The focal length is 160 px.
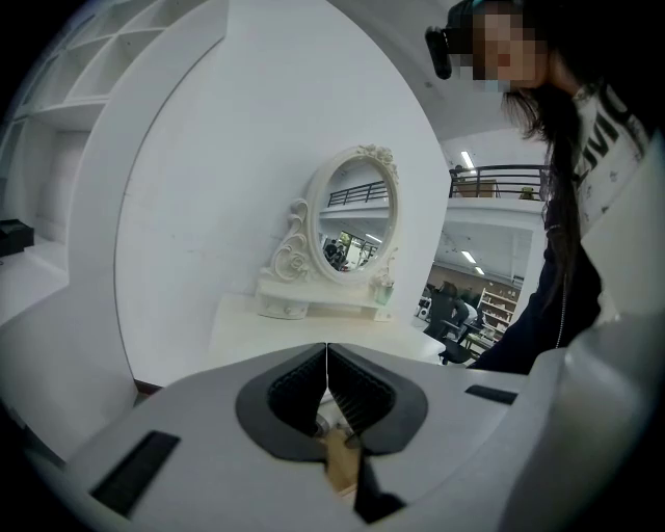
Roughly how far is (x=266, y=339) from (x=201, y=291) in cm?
35.0

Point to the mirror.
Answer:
(356, 213)

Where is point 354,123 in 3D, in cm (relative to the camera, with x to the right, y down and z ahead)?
(12.2, -68.9, 60.4)

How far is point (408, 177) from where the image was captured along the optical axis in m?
0.828

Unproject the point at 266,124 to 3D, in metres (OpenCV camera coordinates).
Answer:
(-0.243, -0.544, 0.461)

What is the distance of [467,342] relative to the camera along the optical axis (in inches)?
90.95

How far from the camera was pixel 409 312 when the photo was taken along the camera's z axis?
45.80 inches

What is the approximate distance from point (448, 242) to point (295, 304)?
4673 mm

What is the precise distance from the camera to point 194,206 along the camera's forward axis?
1.414 feet

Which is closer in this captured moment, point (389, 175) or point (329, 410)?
point (329, 410)

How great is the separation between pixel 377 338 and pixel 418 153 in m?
1.141

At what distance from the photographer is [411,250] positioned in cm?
97.7

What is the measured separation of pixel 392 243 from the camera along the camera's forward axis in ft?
2.700

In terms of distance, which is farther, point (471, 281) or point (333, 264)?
point (471, 281)

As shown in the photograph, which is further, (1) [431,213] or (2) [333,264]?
(1) [431,213]

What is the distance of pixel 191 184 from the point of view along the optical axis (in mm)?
407

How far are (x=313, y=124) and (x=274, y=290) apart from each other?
69.3cm

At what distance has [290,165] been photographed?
21.42 inches
